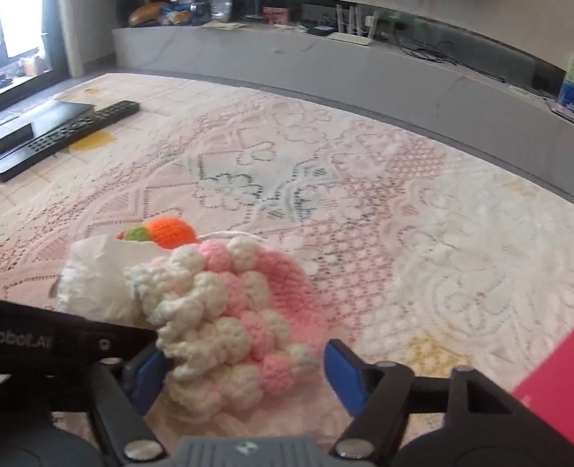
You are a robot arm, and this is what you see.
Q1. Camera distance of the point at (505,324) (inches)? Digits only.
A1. 8.5

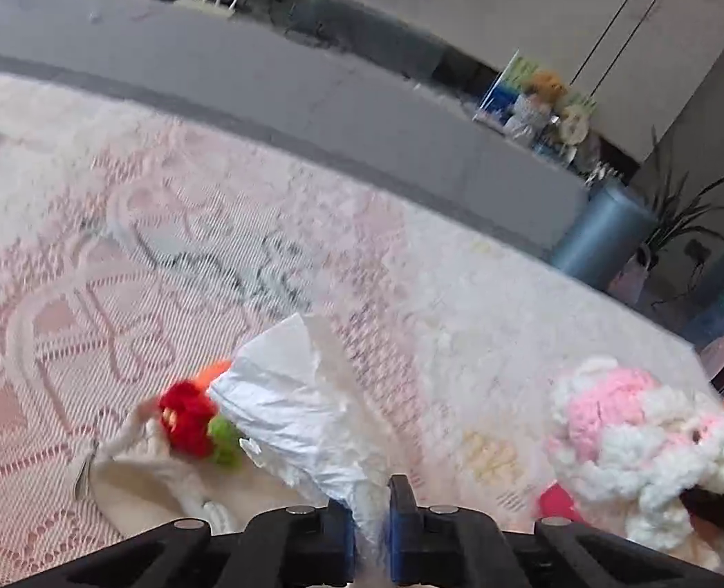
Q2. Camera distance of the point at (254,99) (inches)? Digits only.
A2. 61.2

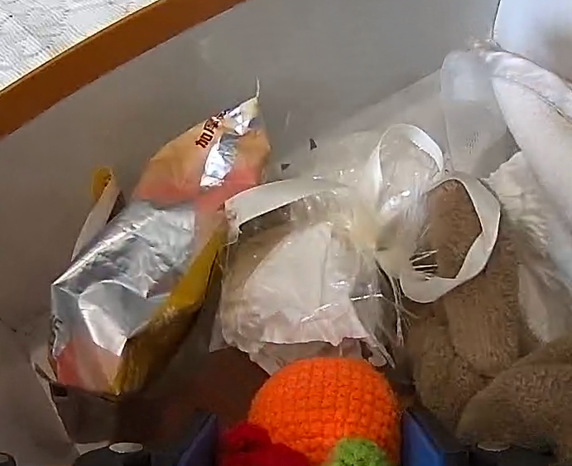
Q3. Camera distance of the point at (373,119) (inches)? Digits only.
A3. 11.0

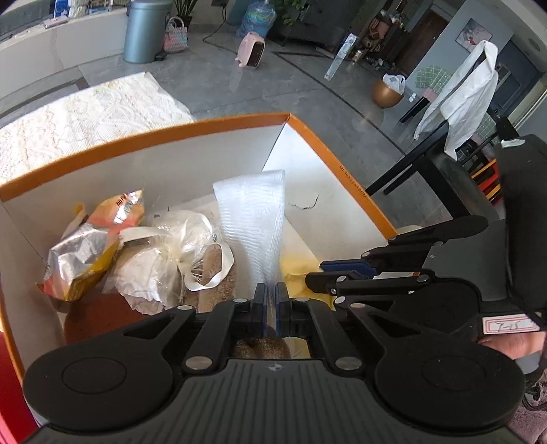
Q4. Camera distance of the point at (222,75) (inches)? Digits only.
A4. 49.9

